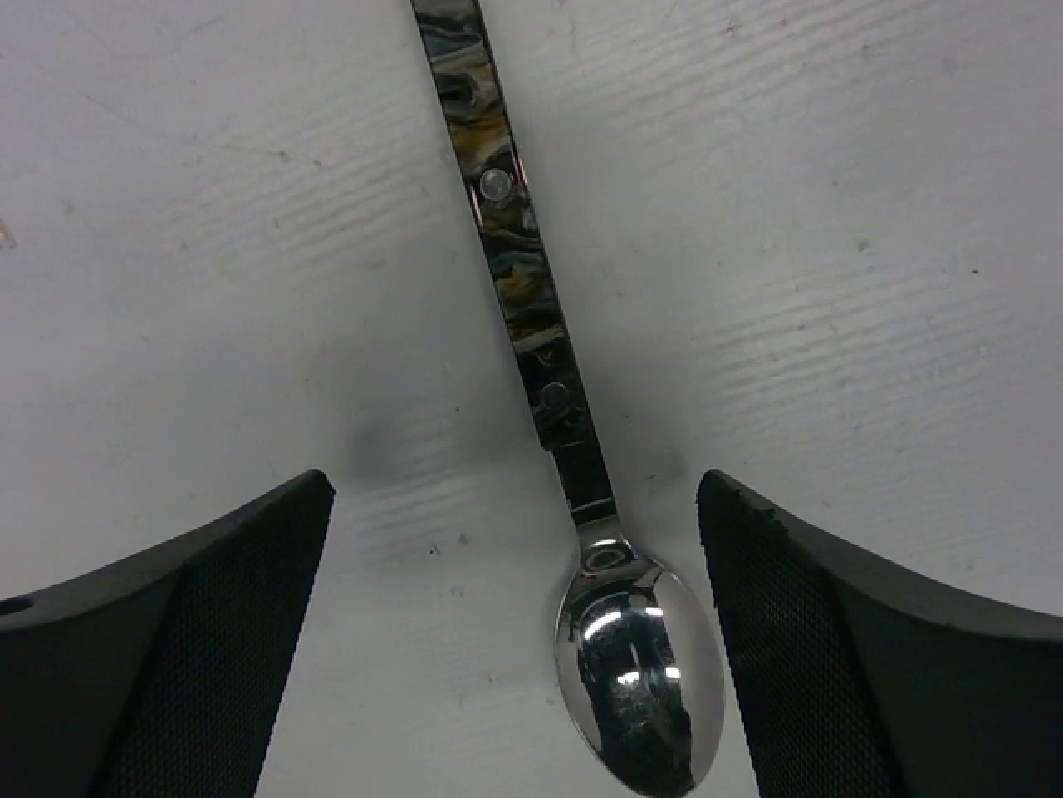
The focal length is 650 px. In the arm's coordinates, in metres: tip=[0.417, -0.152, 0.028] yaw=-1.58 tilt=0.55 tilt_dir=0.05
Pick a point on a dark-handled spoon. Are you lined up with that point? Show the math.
Dark-handled spoon: pixel (640, 689)
Going straight down, the gripper lands at: (510, 482)
Offset right in the picture: about 0.034 m
Offset up in the picture: about -0.049 m
Picture right, in the arm's axes = (cos(yaw), sin(yaw)) = (cos(-1.58), sin(-1.58)) = (-0.009, -1.000)
Picture up, in the arm's axes = (-sin(yaw), cos(yaw)) = (1.000, -0.009)
Move = offset right * picture right + offset up * picture up = 0.034 * (-0.009, -1.000) + (-0.049) * (1.000, -0.009) = (-0.049, -0.034) m
New position = tip + move = (0.417, -0.152) + (-0.049, -0.034) = (0.368, -0.186) m
Distance to move = sqrt((-0.049)^2 + (-0.034)^2) = 0.060 m
Lined up (within 0.02 m)? 0.060 >= 0.02, so no
